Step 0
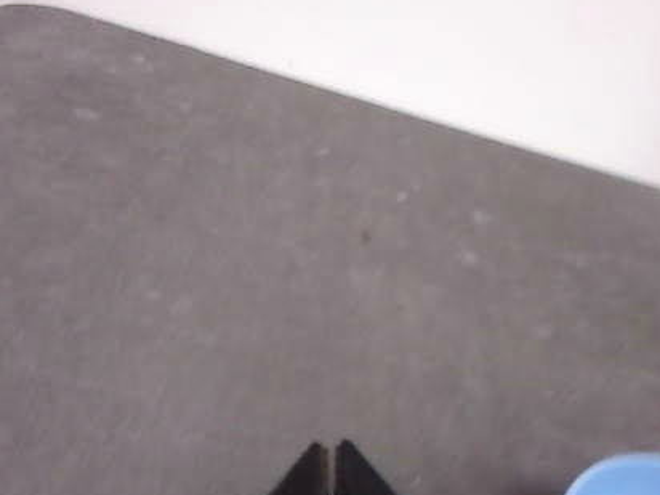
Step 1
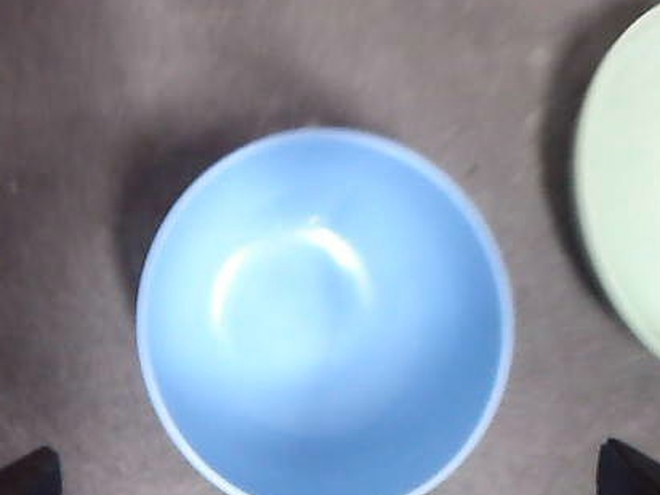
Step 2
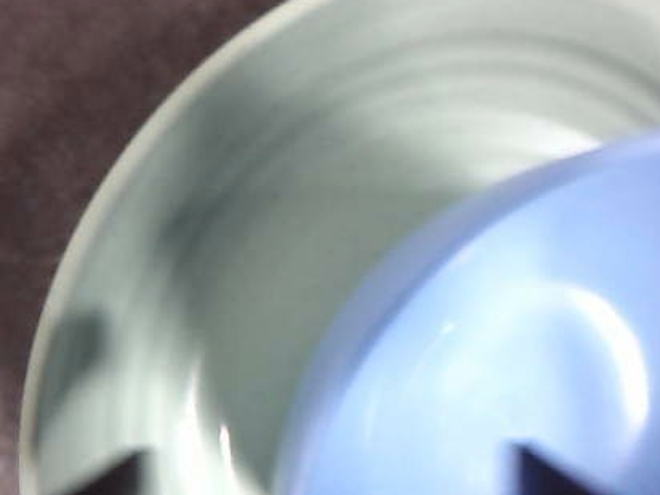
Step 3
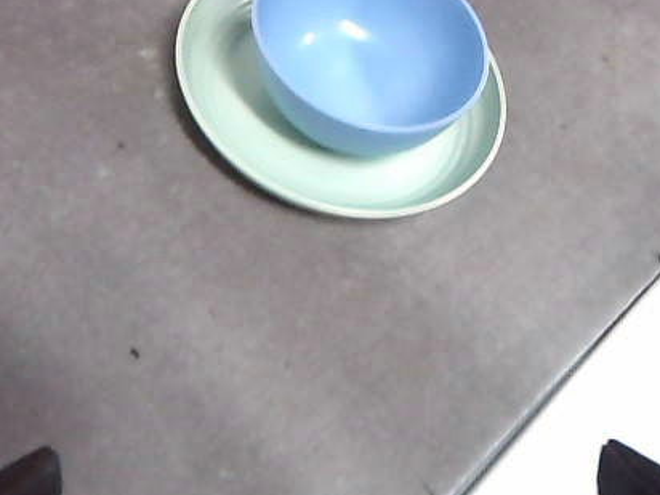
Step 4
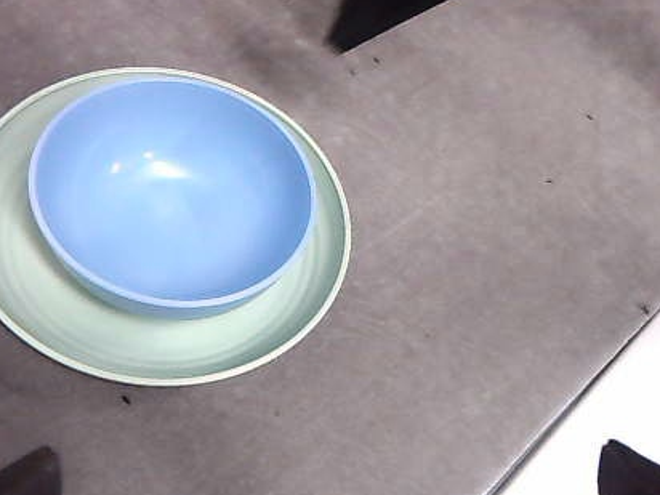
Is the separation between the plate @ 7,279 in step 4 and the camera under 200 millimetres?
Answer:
No
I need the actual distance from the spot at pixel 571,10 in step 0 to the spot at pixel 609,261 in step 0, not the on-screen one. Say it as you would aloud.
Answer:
Two hundred fifty-nine millimetres
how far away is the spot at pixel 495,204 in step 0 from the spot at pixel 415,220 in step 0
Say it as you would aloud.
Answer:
One hundred three millimetres
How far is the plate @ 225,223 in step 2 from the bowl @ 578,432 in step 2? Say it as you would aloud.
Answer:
One hundred two millimetres
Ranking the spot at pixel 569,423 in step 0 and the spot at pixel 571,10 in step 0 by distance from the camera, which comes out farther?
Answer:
The spot at pixel 571,10 in step 0
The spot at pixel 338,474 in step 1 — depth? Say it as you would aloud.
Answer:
Two hundred seventy millimetres
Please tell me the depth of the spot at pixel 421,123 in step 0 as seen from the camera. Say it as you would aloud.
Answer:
Seven hundred thirty-one millimetres
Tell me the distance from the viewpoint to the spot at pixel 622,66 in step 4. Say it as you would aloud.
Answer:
Five hundred ninety-five millimetres
